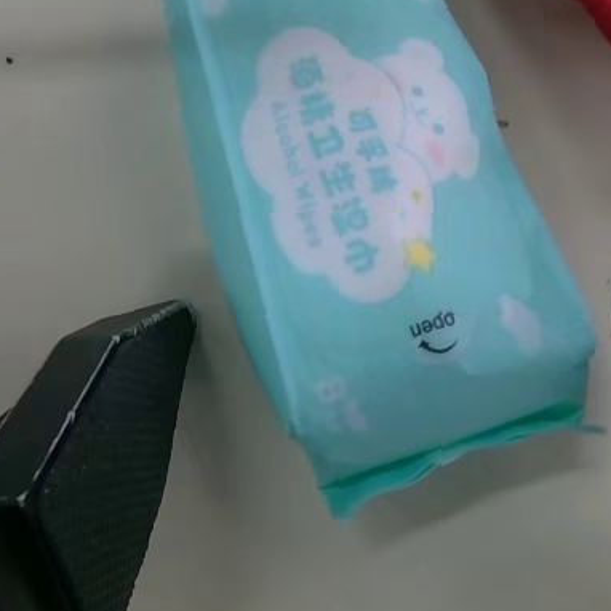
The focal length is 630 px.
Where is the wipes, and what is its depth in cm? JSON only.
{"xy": [363, 178], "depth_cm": 8.9}
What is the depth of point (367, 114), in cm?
9.2
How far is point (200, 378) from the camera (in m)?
0.101
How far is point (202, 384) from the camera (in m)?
0.100
